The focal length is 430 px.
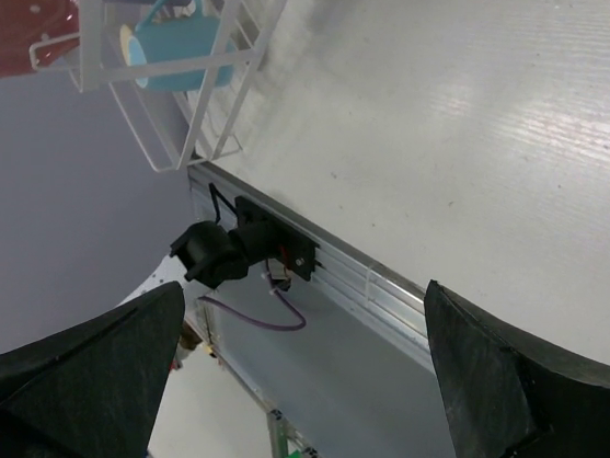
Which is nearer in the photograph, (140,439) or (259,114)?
(140,439)

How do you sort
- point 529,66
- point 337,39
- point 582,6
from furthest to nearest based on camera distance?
point 337,39
point 529,66
point 582,6

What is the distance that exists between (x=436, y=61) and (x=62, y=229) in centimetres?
68.6

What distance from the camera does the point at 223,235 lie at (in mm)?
606

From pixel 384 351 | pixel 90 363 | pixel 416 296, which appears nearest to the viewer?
pixel 90 363

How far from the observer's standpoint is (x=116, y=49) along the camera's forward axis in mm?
648

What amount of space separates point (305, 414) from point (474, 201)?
62.1 centimetres

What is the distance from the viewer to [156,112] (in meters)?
0.66

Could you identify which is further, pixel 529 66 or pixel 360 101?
pixel 360 101

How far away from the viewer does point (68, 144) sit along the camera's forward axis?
2.356 feet

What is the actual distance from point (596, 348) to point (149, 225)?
0.77 meters

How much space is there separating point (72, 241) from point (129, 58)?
42.3cm

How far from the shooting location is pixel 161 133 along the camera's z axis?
62.9cm

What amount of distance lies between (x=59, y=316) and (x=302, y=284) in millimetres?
493

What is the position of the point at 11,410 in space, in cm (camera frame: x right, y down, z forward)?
(-4.6, 2.8, 6.7)

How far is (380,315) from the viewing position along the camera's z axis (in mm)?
536

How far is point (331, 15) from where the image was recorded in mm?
438

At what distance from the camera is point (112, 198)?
80.3cm

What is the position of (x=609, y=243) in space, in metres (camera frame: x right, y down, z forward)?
(0.217, 0.011, 0.299)

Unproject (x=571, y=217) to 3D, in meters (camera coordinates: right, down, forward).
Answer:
(0.199, -0.009, 0.314)

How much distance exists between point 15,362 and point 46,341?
1.5cm

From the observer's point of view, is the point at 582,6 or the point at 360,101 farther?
the point at 360,101

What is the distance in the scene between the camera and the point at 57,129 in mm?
699
